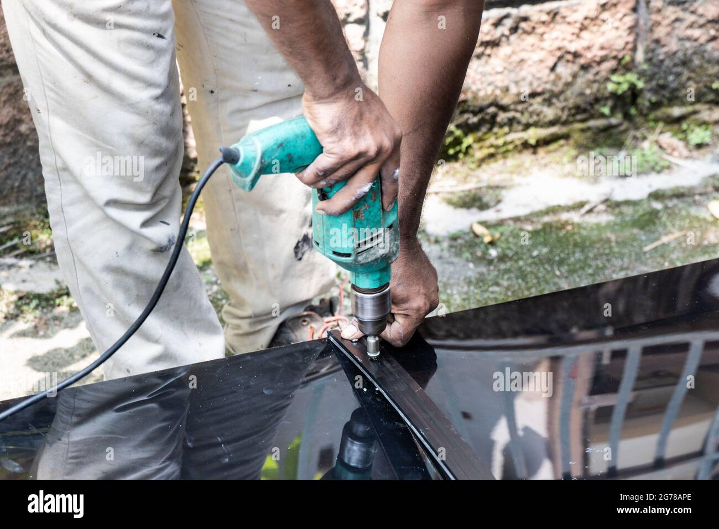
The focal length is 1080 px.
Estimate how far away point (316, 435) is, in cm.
114.7
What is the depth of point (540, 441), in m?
1.12
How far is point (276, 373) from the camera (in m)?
1.24
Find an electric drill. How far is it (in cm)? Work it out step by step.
Position in the image: (331, 233)
Endpoints: (265, 129), (390, 309)
Span in pixels = √((390 − 265)² + (309 − 129)²) = 219 px
True span ≈ 24.0 cm
Distance from the camera = focal length × true span / span in pixels = 1080 × 24.0 / 219 = 118.4 cm
